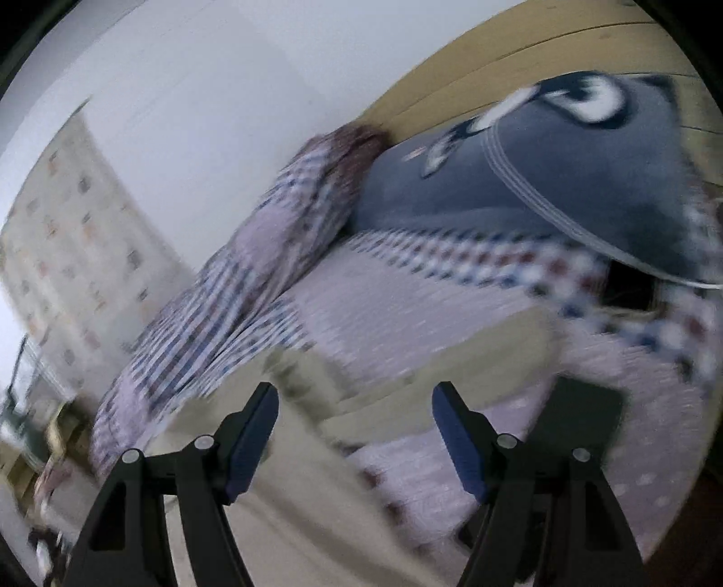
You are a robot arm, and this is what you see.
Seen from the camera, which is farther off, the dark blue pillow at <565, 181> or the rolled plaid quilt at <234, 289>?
The rolled plaid quilt
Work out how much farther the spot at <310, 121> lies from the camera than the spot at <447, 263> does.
68.7 centimetres
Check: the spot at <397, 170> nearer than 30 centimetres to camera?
Nope
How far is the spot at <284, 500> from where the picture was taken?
26.7 centimetres
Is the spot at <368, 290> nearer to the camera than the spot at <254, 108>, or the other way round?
The spot at <368, 290>
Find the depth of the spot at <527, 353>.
22.9 centimetres
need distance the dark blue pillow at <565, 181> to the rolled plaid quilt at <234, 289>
86.6 centimetres
